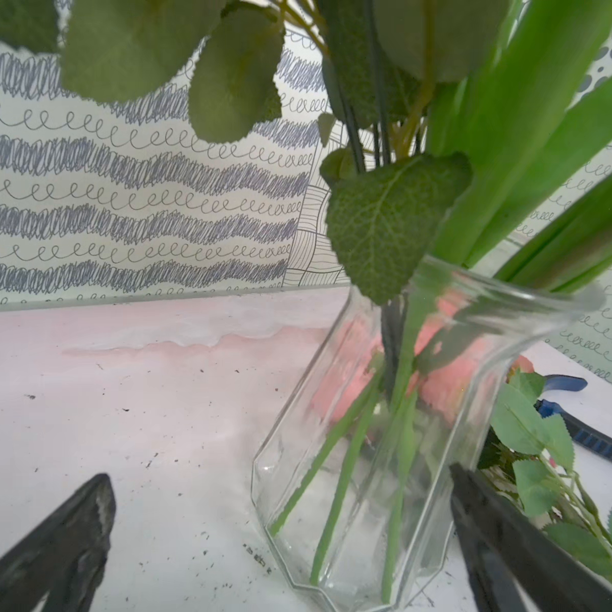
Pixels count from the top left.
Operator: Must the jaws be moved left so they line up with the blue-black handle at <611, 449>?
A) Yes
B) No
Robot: B
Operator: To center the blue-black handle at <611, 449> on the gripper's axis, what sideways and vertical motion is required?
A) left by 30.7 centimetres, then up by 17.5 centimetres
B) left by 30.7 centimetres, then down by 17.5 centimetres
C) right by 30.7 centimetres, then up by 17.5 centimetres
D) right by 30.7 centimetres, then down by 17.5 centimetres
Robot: D
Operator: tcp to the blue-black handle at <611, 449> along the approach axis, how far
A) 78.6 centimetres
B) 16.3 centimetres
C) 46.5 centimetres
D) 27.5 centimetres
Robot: B
